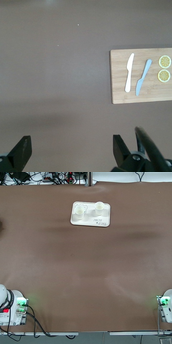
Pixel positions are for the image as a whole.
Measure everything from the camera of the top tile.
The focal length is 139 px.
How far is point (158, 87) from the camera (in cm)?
62.6
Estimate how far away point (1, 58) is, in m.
0.594
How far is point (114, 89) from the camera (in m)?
0.614
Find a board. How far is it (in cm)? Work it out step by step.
Location: (146, 75)
Edge pixels: (147, 48), (148, 102)
Apparent span = √((148 - 147)² + (102 - 48)²) = 54 px
True span ≈ 24.0 cm
Distance from the camera = focal length · true span / apparent span = 139 · 24.0 / 54 = 61.8 cm
